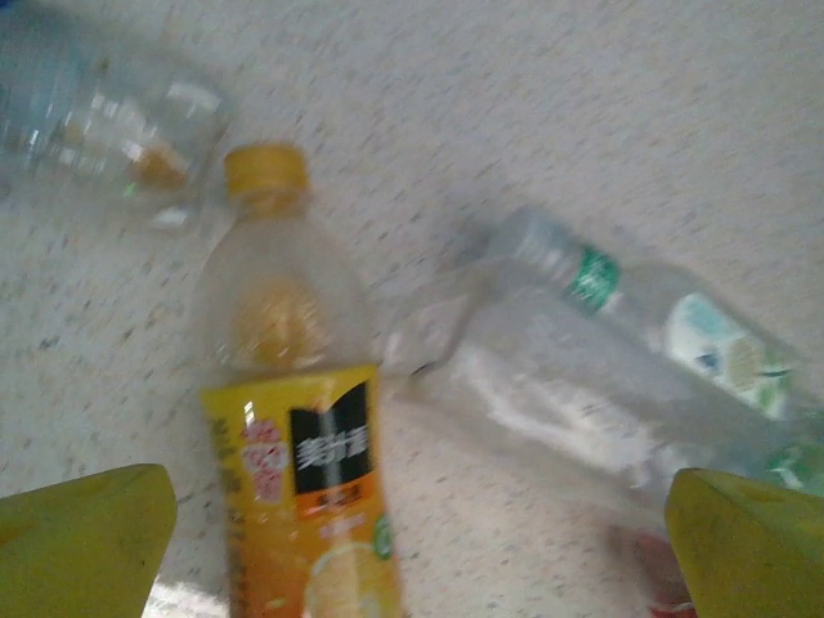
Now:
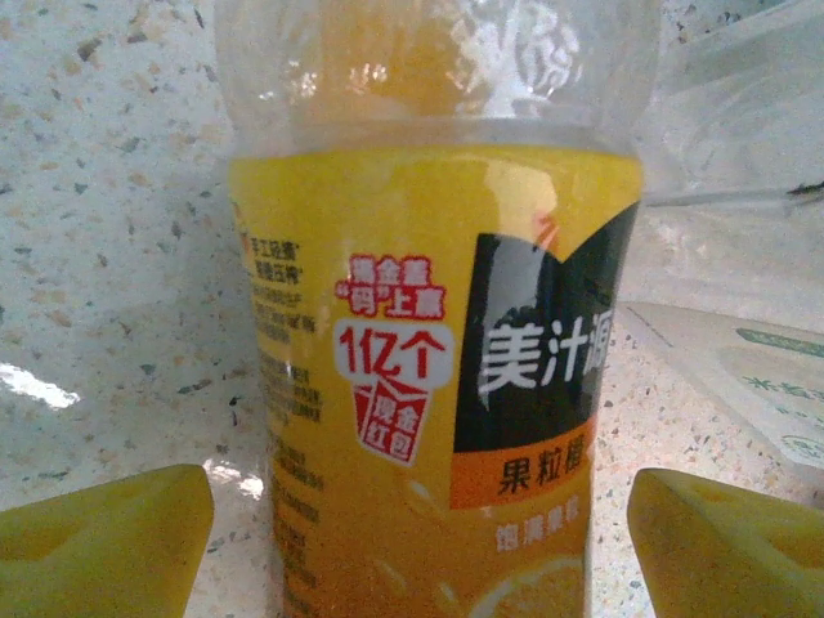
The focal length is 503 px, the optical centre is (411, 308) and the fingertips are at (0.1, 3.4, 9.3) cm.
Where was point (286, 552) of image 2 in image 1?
[233, 560]
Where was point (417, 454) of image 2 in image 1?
[280, 498]
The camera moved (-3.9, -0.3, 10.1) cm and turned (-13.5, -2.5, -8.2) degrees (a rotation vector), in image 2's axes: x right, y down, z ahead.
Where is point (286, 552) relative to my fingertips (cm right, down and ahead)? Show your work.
In image 1: (233, 560)
Lens distortion: small
With the camera's turn undone = (233, 560) rotated by (13.5, 2.5, 8.2) degrees = (247, 400)
Parallax in y = 400 - 552 = -152 px
Pixels from centre = 400 - 308 = 92 px
Depth = (focal length * move down - pixels from centre * move ahead) / parallax = (503 * (-0.3) - 92 * 10.1) / (-152) = (-150.9 - 929.2) / (-152) = -1080.1 / (-152) = 7.1 cm
Right of the camera = (x - centre x) * depth / focal length = (286 - 411) * 7.1 / 503 = -1.8 cm
Down from the camera = (y - centre y) * depth / focal length = (552 - 308) * 7.1 / 503 = 3.4 cm
From the fingertips = (right, down, depth) - fingertips = (-1.8, 3.4, 7.1) - (0.1, 3.4, 9.3) = (-1.9, 0.0, -2.2) cm
Would the fingertips close on that exact spot? yes
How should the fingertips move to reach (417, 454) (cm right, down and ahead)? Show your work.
In image 1: (280, 498)
Lens distortion: small
With the camera's turn undone = (280, 498) rotated by (13.5, 2.5, 8.2) degrees = (294, 353)
Parallax in x = 294 - 417 = -123 px
Pixels from centre = 294 - 411 = -117 px
Depth = (focal length * move right - pixels from centre * move ahead) / parallax = (503 * (-3.9) - (-117) * 10.1) / (-123) = (-1961.7 - (-1181.7)) / (-123) = -780 / (-123) = 6.3 cm
Right of the camera = (x - centre x) * depth / focal length = (417 - 411) * 6.3 / 503 = 0.1 cm
Down from the camera = (y - centre y) * depth / focal length = (454 - 308) * 6.3 / 503 = 1.8 cm
From the fingertips = (right, down, depth) - fingertips = (0.1, 1.8, 6.3) - (0.1, 3.4, 9.3) = (0.0, -1.6, -3.0) cm
Would the fingertips close on that exact spot? no
